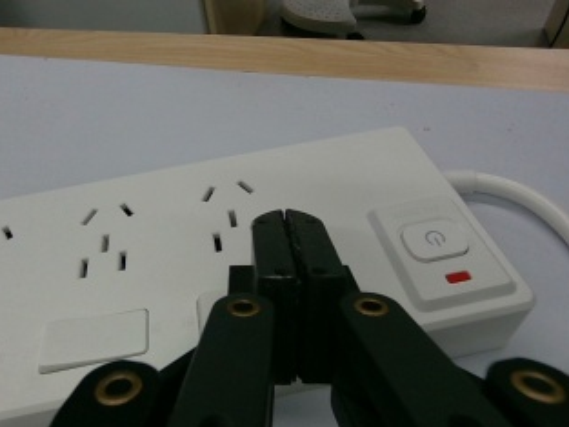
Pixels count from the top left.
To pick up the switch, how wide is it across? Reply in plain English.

1.9 centimetres or so.

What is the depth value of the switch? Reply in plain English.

The depth is 11.6 centimetres.

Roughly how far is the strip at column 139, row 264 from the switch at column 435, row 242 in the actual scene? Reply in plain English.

Somewhere around 9.1 centimetres.

